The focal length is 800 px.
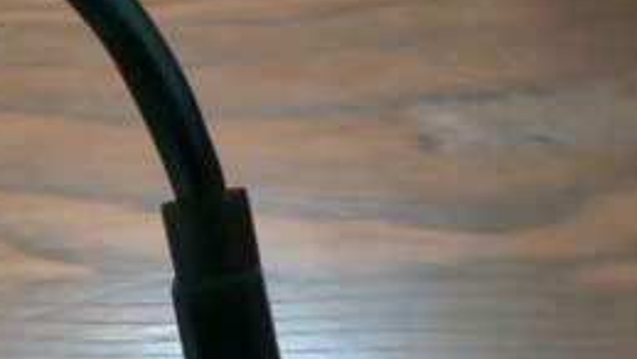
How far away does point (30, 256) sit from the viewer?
0.247 m

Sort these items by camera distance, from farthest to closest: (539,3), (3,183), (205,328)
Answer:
(3,183) > (539,3) > (205,328)

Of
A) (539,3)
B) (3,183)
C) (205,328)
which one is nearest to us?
(205,328)

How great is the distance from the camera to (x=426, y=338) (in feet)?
0.760

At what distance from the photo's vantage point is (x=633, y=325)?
224mm

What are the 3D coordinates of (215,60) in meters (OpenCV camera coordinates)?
(-0.031, -0.035, 0.234)

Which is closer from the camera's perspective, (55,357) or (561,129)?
(561,129)

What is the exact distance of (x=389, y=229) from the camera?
231mm

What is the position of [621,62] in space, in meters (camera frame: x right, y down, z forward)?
(0.080, -0.031, 0.219)

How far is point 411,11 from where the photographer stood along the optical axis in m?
0.226

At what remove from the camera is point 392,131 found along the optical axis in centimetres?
22.9

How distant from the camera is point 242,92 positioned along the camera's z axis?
234 mm

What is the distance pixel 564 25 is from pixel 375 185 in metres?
0.066

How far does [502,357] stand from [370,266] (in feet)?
0.147

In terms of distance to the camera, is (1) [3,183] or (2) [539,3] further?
(1) [3,183]

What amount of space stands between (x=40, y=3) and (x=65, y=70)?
0.022m

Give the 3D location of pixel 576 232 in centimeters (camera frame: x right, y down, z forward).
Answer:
(7.0, 1.4, 22.4)

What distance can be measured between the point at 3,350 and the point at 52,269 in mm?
33

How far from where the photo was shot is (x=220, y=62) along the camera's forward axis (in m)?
0.234

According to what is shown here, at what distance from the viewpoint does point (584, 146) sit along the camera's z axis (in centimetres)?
22.2

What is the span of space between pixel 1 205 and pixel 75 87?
0.149 ft

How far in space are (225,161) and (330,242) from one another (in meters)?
0.039
